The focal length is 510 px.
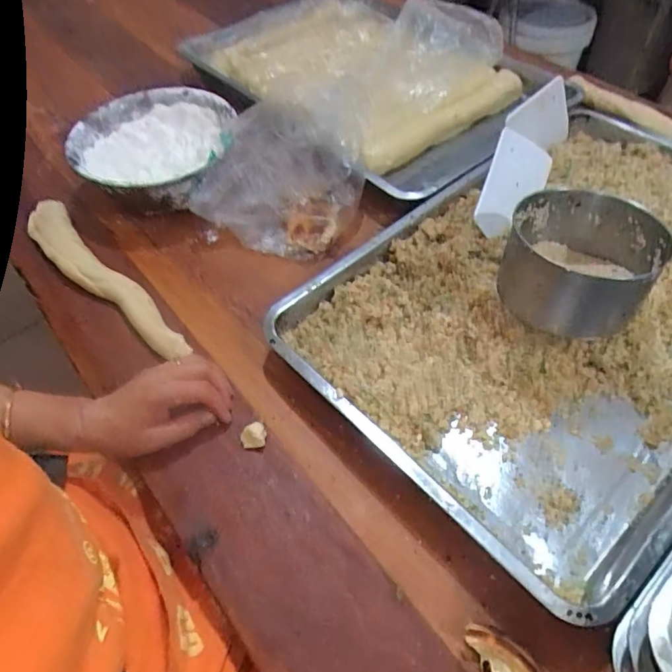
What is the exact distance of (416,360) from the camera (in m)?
0.525

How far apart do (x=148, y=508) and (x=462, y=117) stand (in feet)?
2.333

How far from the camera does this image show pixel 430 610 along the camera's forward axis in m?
0.405

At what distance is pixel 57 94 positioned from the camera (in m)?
0.852

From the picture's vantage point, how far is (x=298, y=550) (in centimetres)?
42.9

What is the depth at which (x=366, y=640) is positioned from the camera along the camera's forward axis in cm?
39.1

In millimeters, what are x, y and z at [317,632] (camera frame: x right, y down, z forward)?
(-15, 229, 395)

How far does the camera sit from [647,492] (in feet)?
1.455

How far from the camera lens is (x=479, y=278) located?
55.4 cm

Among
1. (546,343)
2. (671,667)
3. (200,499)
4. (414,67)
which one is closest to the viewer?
(671,667)

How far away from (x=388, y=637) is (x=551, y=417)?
24.8 centimetres

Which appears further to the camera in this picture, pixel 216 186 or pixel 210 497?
pixel 216 186

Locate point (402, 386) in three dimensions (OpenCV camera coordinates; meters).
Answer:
(0.064, 0.049, 0.496)

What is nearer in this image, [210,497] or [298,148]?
[210,497]

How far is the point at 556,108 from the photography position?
0.741 metres

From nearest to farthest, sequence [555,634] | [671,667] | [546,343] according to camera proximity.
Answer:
[671,667], [555,634], [546,343]

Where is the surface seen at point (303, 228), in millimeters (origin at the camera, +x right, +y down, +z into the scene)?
(-41, -136, 643)

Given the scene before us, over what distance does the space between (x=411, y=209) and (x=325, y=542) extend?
405 mm

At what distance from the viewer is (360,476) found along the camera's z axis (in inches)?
18.43

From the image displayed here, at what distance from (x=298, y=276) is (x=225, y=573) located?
34.6 centimetres

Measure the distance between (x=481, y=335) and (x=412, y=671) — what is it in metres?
0.308

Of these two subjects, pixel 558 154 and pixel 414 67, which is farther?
pixel 414 67

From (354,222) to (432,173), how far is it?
0.173 m
